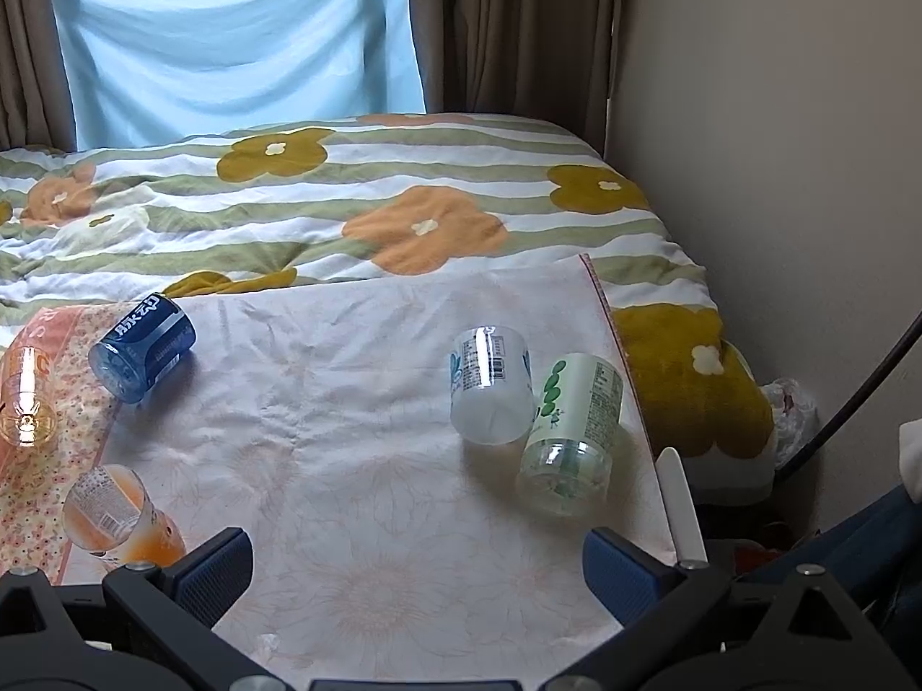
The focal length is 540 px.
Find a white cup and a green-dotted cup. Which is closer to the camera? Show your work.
White cup: at (491, 386), depth ~ 36.6 cm
Green-dotted cup: at (573, 436), depth ~ 33.2 cm
Depths: 33.2 < 36.6
Closer: green-dotted cup
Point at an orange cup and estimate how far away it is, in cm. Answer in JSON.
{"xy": [118, 519], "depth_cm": 27.6}
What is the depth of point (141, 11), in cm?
111.7
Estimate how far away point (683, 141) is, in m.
0.979
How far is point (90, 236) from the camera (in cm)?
95.7
